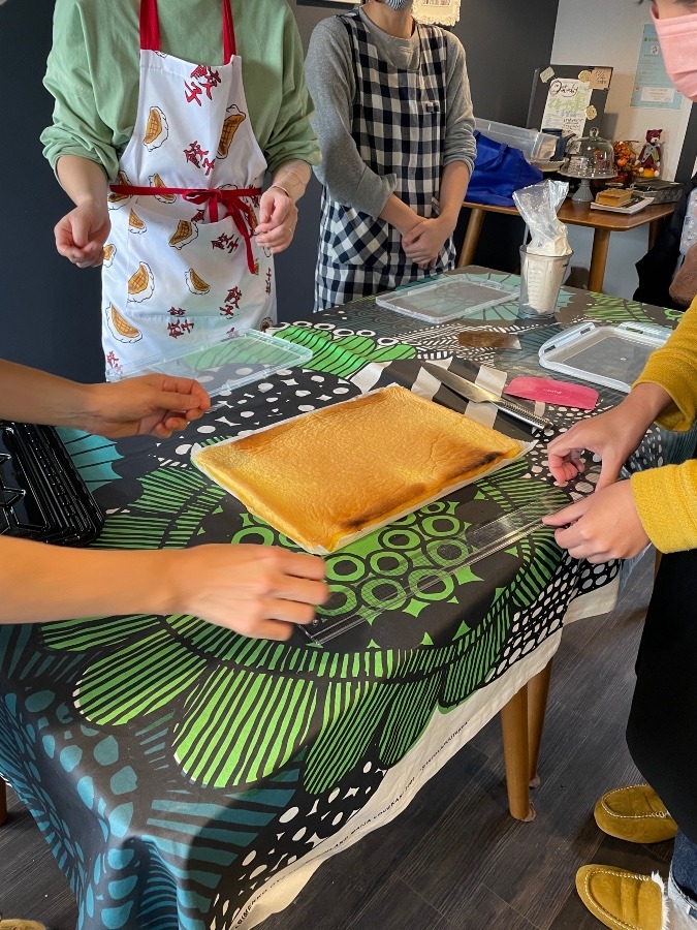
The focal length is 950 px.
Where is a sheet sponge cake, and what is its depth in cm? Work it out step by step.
Pixel: (352, 464)
Endpoints: (222, 486), (516, 442)
Span in the image = sqrt((516 - 222)^2 + (486 - 442)^2) = 297 px
Actual span ≈ 36.7 cm
Depth = focal length * actual span / span in the image = 950 * 36.7 / 297 = 117.4 cm
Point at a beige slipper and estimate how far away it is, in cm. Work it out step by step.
Pixel: (635, 815)
Endpoints: (596, 804), (676, 827)
Span in the image = sqrt((676 - 596)^2 + (827 - 804)^2) = 83 px
Actual span ≈ 13.3 cm
Depth = focal length * actual span / span in the image = 950 * 13.3 / 83 = 152.2 cm
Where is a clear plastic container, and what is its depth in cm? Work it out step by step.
Pixel: (225, 361)
Endpoints: (114, 373), (310, 352)
Span in the image = sqrt((310 - 114)^2 + (373 - 352)^2) = 197 px
Actual span ≈ 30.2 cm
Depth = focal length * actual span / span in the image = 950 * 30.2 / 197 = 145.6 cm
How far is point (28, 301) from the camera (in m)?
2.014
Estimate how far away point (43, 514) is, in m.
1.075
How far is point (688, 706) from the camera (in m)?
1.141
